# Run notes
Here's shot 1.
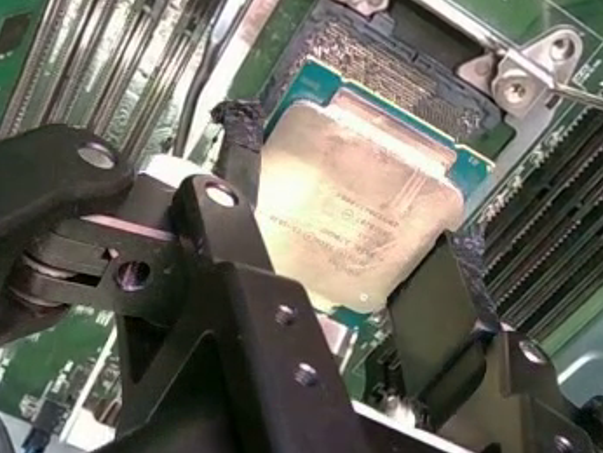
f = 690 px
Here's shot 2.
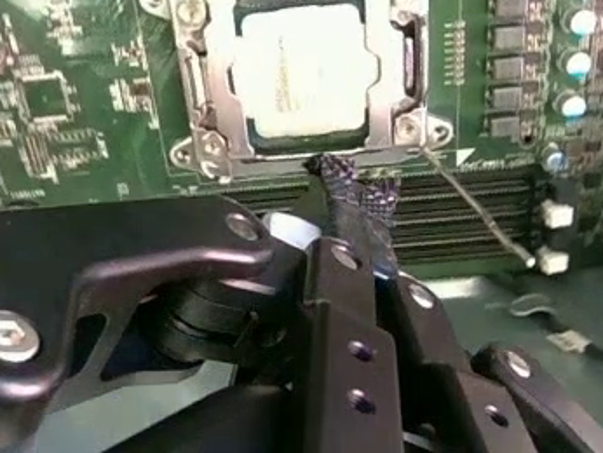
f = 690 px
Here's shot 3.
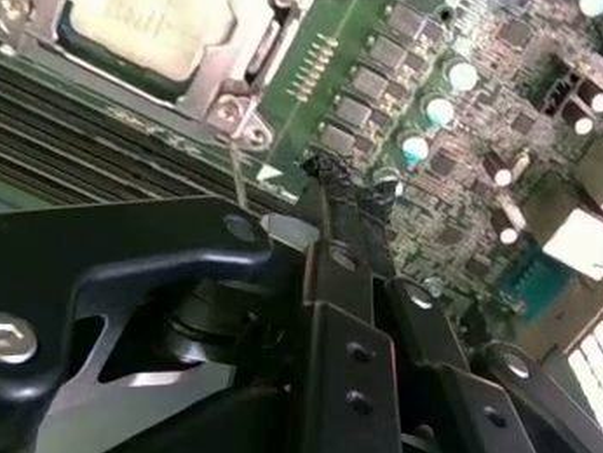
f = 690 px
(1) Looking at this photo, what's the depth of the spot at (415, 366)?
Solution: 0.103 metres
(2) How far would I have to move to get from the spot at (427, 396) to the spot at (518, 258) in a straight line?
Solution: 0.159 metres
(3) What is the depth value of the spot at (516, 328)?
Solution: 0.250 metres
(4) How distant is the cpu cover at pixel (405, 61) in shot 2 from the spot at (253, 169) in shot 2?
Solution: 0.066 metres
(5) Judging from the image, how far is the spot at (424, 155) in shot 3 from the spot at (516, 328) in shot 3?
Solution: 0.077 metres
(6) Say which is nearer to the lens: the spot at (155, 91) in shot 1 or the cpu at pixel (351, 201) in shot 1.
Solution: the cpu at pixel (351, 201) in shot 1
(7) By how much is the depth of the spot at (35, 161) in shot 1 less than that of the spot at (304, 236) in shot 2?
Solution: 0.036 metres
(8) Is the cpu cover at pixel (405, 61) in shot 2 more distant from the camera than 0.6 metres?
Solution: nope
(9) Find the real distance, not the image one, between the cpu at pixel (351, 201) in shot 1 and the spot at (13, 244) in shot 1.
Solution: 0.074 metres
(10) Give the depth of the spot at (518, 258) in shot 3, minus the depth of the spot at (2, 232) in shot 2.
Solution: 0.161 metres
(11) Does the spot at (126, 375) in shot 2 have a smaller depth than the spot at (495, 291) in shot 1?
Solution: yep
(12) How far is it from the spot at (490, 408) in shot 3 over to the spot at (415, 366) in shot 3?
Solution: 0.014 metres
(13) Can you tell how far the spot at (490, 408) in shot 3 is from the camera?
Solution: 0.093 metres
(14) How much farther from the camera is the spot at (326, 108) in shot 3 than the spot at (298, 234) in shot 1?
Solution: 0.074 metres
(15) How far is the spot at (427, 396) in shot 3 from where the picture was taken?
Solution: 0.098 metres
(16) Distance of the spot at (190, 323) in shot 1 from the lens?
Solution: 0.092 metres
